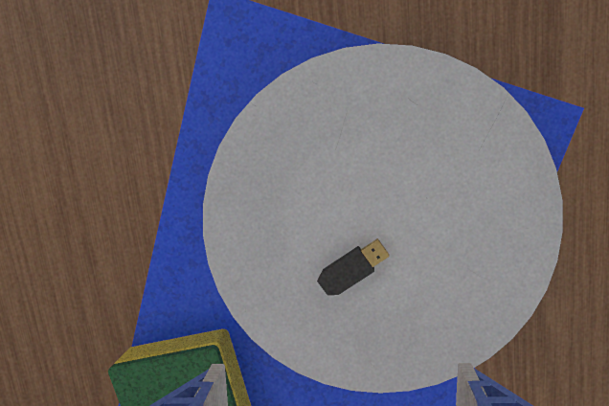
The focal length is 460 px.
jaw alignment to the plate at (394, 183) ... Right by 2.8 cm / up by 5.5 cm
fingers-to-plug at (351, 268) vertical offset, gripper frame ... Up by 0.6 cm
sideways and up-down fingertip shift to the point at (325, 388) ... Left by 1.2 cm / down by 8.0 cm
viewer distance to the plate at (394, 183) ... 26.3 cm
fingertip advance needed to reach the sponge at (178, 366) ... 9.5 cm
the sponge at (178, 366) lateral side vs the fingertips ... Left
required lateral move for the point at (52, 327) ... Left
